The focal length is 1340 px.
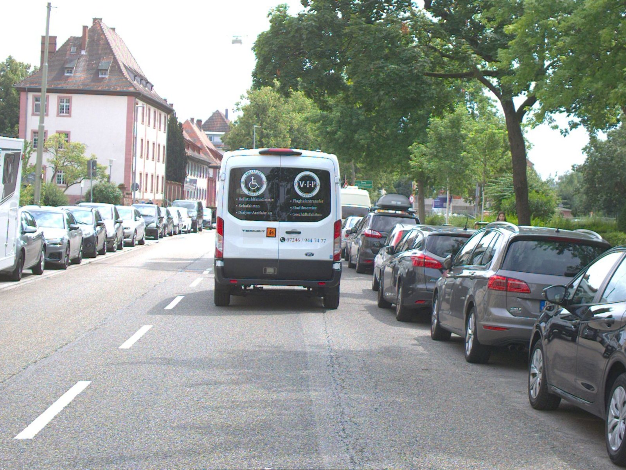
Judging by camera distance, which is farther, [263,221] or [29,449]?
[263,221]

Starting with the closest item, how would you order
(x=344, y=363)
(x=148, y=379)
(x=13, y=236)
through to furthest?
(x=148, y=379) → (x=344, y=363) → (x=13, y=236)

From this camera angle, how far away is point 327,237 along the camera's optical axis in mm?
20067

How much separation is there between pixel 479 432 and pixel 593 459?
1.02 m

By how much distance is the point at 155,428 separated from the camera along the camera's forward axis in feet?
30.8

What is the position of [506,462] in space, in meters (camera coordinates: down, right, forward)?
(1.45, 1.25, 8.66)

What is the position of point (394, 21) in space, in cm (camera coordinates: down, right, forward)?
(-561, 218, 3560)

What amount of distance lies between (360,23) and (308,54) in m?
2.29

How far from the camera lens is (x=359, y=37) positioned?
4106cm

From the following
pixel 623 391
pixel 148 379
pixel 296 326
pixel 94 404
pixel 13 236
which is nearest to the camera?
pixel 623 391

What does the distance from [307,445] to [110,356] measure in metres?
5.75

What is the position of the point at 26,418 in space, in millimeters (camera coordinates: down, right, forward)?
(1362, -2141, 9974)

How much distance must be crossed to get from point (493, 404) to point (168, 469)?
14.3ft

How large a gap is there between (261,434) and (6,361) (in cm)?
509

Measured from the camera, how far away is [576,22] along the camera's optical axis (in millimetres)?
25957

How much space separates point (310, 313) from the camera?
20313 mm

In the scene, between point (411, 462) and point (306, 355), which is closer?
point (411, 462)

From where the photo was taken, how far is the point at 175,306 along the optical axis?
830 inches

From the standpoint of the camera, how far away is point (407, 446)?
8.92 meters

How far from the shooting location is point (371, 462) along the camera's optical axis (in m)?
8.30

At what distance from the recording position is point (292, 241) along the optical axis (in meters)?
20.1

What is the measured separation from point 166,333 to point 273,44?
2262 centimetres

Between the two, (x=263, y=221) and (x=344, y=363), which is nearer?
(x=344, y=363)
